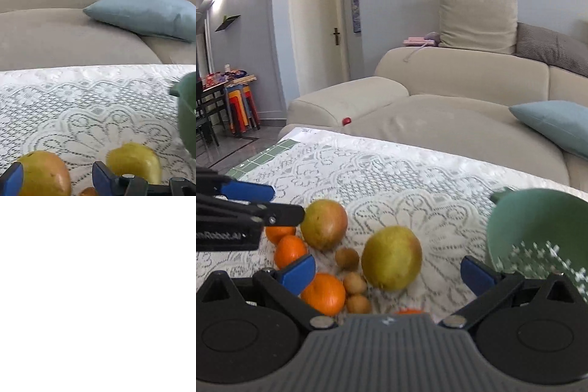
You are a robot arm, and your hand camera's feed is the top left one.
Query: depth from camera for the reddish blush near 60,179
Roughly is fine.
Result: The reddish blush near 60,179 appears at a camera distance of 21cm.
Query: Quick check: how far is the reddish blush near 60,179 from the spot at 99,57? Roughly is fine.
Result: distance from the reddish blush near 60,179 to the spot at 99,57 is roughly 43cm
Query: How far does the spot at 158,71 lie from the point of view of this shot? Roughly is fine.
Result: The depth of the spot at 158,71 is 55cm.
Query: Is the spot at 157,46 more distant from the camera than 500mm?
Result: Yes.
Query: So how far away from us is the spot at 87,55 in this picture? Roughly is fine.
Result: The camera is separated from the spot at 87,55 by 60cm.
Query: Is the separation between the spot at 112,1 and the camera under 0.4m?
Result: No.
